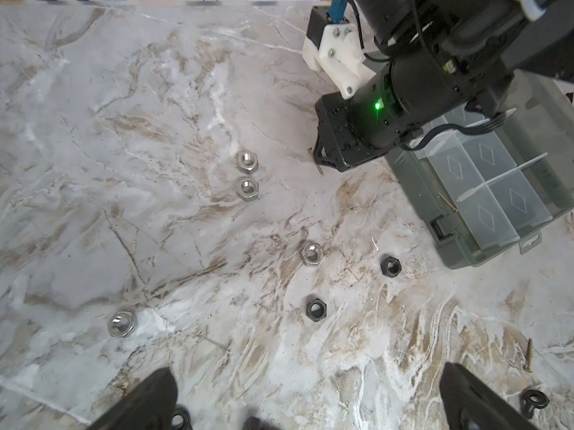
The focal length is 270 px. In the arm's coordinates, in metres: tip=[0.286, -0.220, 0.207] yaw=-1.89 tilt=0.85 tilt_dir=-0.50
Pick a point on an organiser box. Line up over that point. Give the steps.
Organiser box: pixel (467, 256)
Going straight down, the gripper lands at: (269, 357)
Offset right in the picture ~ 0.215 m
Offset up in the picture ~ 0.096 m
Picture right, in the arm's axes = (cos(yaw), sin(yaw)) = (cos(-1.89), sin(-1.89)) = (-0.314, -0.949)
Picture up, in the arm's axes = (-sin(yaw), cos(yaw)) = (0.949, -0.314)
Move = offset right * picture right + offset up * picture up = 0.215 * (-0.314, -0.949) + 0.096 * (0.949, -0.314) = (0.024, -0.234) m
New position = tip + move = (0.286, -0.220) + (0.024, -0.234) = (0.310, -0.454) m
Distance to move = sqrt(0.024**2 + (-0.234)**2) = 0.235 m
Lined up before the move (within 0.02 m)? 0.235 >= 0.02, so no
